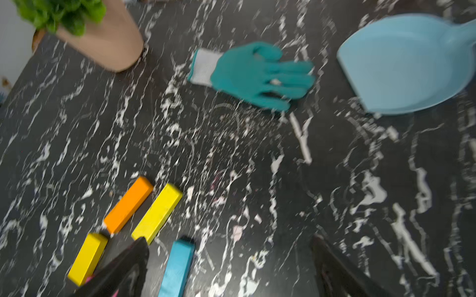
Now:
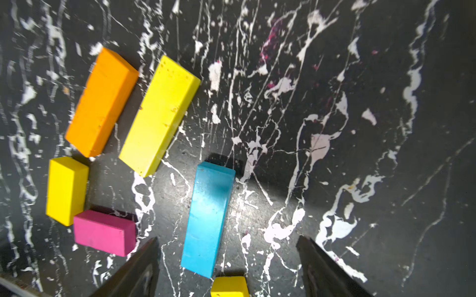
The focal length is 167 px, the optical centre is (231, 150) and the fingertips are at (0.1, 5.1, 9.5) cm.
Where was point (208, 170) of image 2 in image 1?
[180, 244]
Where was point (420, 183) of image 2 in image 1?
[285, 256]
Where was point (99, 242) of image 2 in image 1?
out of view
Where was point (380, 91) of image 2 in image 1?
[260, 207]
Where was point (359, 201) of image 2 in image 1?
[258, 267]
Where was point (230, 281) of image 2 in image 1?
out of view
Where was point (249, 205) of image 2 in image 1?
[201, 269]
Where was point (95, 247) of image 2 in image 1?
out of view
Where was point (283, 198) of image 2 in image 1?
[219, 265]
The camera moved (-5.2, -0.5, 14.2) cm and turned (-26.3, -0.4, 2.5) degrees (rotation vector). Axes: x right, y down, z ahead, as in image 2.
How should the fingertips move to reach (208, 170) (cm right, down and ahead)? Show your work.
In image 1: (180, 244)
Lens distortion: small, but non-square pixels can throw off triangulation
Depth by eye ≈ 12.7 cm
Right of the camera = (x - centre x) · depth / focal length = (208 - 231) · 12.7 / 167 = -1.7 cm
Down from the camera = (y - centre y) · depth / focal length = (170 - 150) · 12.7 / 167 = 1.5 cm
From the fingertips = (right, down, depth) - fingertips = (-1.7, 1.5, 12.7) - (0.1, 5.1, 9.5) = (-1.8, -3.6, 3.2) cm
Between the fingers? no
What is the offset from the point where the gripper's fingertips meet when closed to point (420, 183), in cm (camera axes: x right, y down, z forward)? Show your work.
In image 1: (285, 256)
Lens distortion: small
Corrected for the turn = (285, 256) rotated by (26.3, 0.4, -2.5) degrees = (281, 166)
Parallax in x = 281 - 420 = -139 px
Pixels from centre = 281 - 231 = 50 px
Depth = (focal length · move right - pixels from centre · move ahead) / parallax = (167 · (-5.2) - 50 · 14.2) / (-139) = (-868.4 - 710) / (-139) = -1578.4 / (-139) = 11.4 cm
Right of the camera ≈ 13.0 cm
Down from the camera ≈ 2.1 cm
From the fingertips = (right, down, depth) - fingertips = (13.0, 2.1, 11.4) - (0.1, 5.1, 9.5) = (12.9, -3.0, 1.9) cm
Between the fingers? no
